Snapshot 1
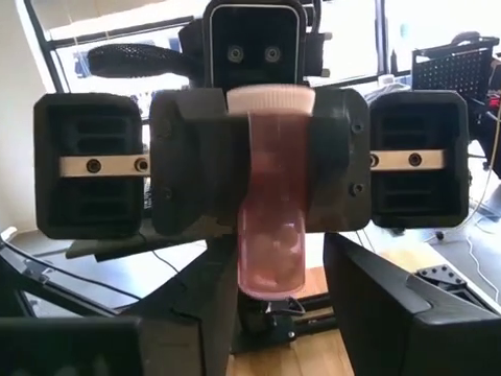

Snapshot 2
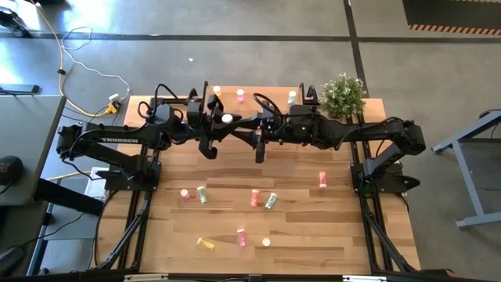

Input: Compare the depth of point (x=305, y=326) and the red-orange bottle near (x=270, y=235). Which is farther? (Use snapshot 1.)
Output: Point (x=305, y=326)
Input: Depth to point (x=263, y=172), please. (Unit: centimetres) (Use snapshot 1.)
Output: Approx. 11.5 cm
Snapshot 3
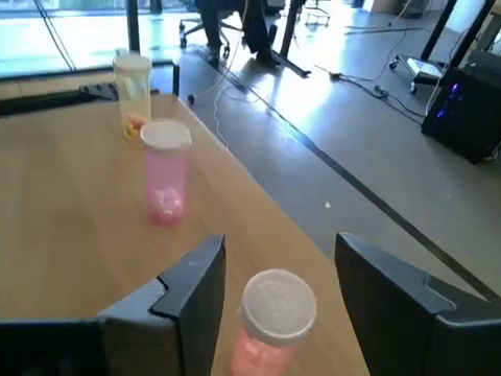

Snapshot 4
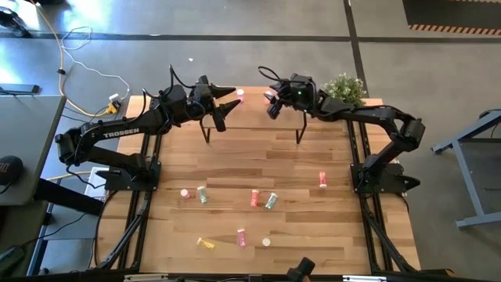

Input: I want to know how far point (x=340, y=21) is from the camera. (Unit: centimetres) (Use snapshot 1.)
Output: Approx. 319.7 cm
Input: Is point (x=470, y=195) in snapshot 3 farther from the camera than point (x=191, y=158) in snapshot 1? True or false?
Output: True
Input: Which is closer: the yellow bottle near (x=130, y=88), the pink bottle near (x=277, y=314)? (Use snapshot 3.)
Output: The pink bottle
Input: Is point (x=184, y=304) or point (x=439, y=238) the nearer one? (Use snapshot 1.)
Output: Point (x=184, y=304)
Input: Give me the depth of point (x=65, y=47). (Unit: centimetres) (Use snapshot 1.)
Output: Approx. 321.7 cm
